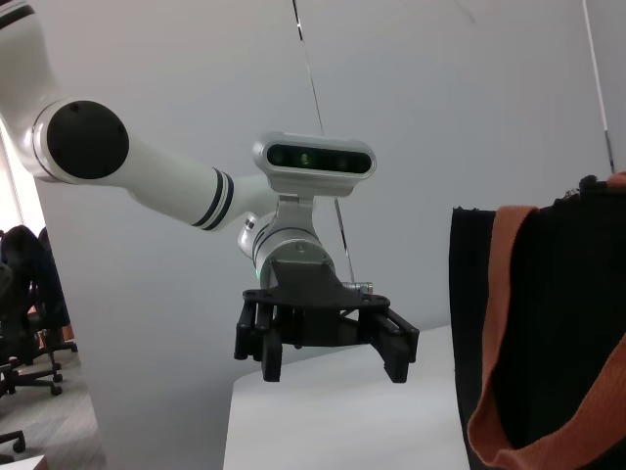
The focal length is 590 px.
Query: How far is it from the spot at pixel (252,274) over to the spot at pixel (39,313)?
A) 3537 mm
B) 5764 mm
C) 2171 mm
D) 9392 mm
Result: A) 3537 mm
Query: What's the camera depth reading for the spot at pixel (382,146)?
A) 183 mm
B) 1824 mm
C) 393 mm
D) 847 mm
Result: D) 847 mm
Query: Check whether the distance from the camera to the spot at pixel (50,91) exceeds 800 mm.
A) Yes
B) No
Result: B) No
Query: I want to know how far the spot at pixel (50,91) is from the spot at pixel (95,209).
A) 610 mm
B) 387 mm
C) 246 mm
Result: B) 387 mm
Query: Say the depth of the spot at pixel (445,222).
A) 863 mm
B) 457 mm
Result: A) 863 mm
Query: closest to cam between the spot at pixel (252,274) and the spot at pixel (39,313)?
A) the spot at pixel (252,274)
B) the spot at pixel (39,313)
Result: A) the spot at pixel (252,274)
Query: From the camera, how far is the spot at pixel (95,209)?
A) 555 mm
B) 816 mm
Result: B) 816 mm
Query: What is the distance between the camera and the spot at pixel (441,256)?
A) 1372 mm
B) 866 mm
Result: B) 866 mm
